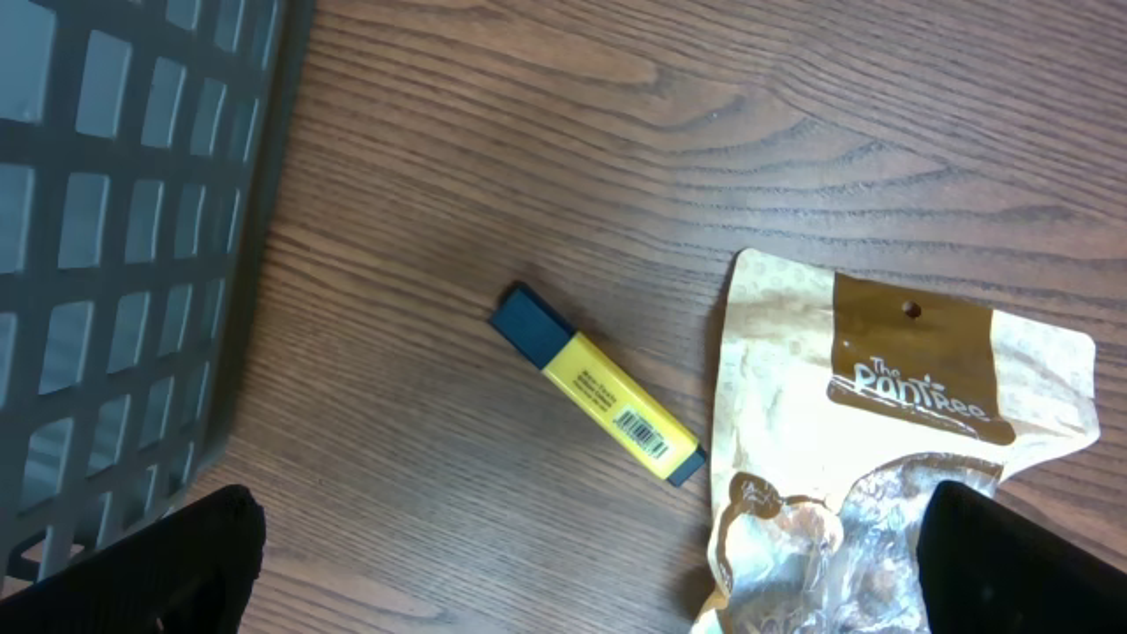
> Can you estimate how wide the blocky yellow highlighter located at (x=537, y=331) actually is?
I'd put it at 0.024 meters.
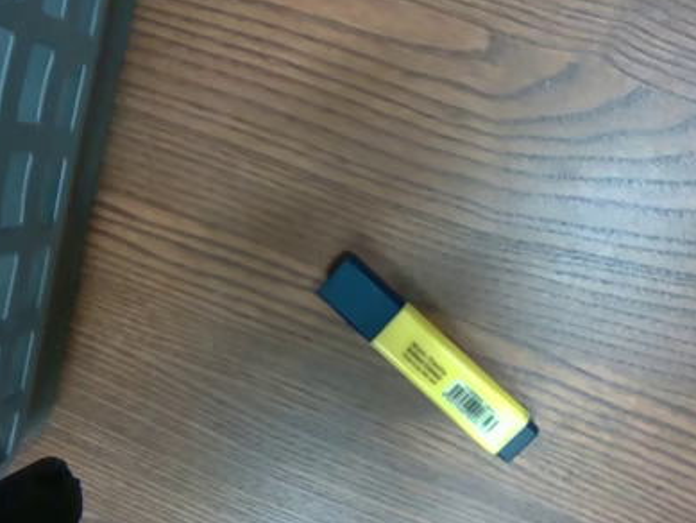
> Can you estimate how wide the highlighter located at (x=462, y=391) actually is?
I'd put it at 0.025 meters.
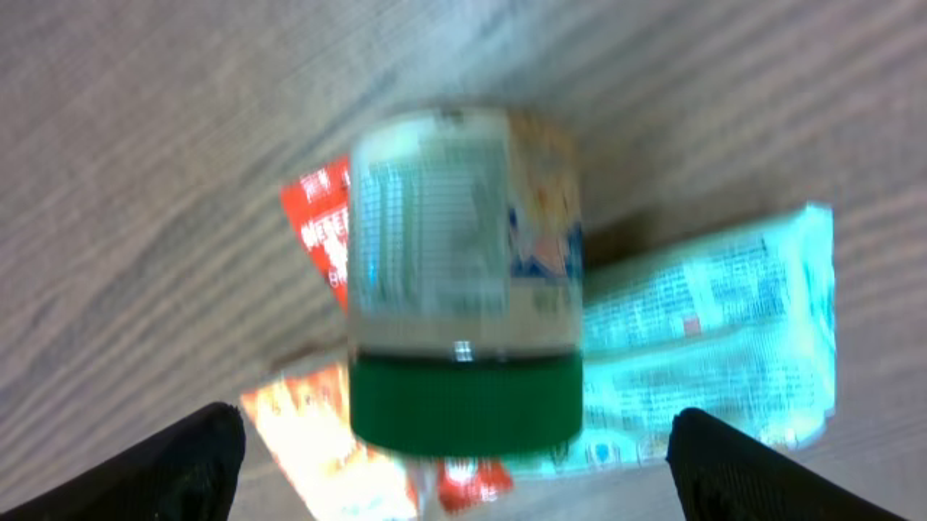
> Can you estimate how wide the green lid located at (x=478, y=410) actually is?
I'd put it at 0.021 meters.
